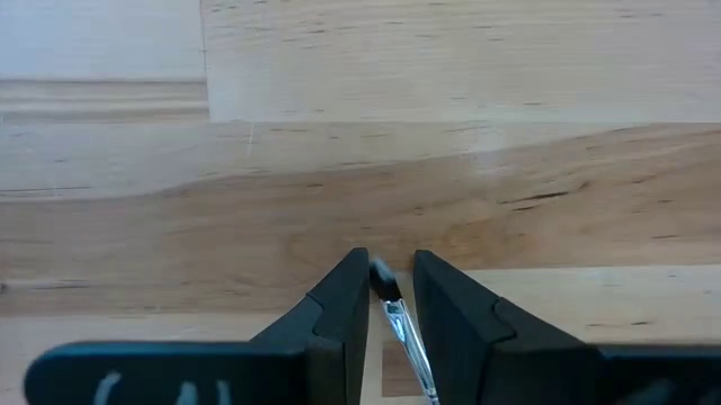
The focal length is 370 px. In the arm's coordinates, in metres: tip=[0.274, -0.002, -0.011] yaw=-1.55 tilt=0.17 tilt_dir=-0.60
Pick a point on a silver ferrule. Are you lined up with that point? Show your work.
Silver ferrule: at (394, 307)
Spot straight below the gripper: (396, 269)
Offset right in the image ≈ -0.002 m
Offset up in the image ≈ -0.008 m
Image right, in the arm's axes = (cos(yaw), sin(yaw)) = (cos(-1.55), sin(-1.55)) = (0.021, -1.000)
Image up, in the arm's axes = (-sin(yaw), cos(yaw)) = (1.000, 0.021)
Move = offset right × image right + offset up × image up = -0.002 × (0.021, -1.000) + (-0.008) × (1.000, 0.021) = (-0.008, 0.002) m
Goal = tip + move = (0.274, -0.002) + (-0.008, 0.002) = (0.266, 0.000) m
Distance to move = √((-0.008)² + 0.002²) = 0.008 m
Lined up (within 0.02 m)? 0.008 < 0.02, so yes
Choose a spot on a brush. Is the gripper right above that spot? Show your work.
Brush: at (384, 285)
Spot straight below the gripper: (396, 269)
Offset right in the image ≈ -0.005 m
Offset up in the image ≈ -0.001 m
Image right, in the arm's axes = (cos(yaw), sin(yaw)) = (cos(-1.55), sin(-1.55)) = (0.021, -1.000)
Image up, in the arm's axes = (-sin(yaw), cos(yaw)) = (1.000, 0.021)
Move = offset right × image right + offset up × image up = -0.005 × (0.021, -1.000) + (-0.001) × (1.000, 0.021) = (-0.001, 0.005) m
Goal = tip + move = (0.274, -0.002) + (-0.001, 0.005) = (0.273, 0.003) m
Distance to move = √((-0.001)² + 0.005²) = 0.005 m
Lined up (within 0.02 m)? 0.005 < 0.02, so yes
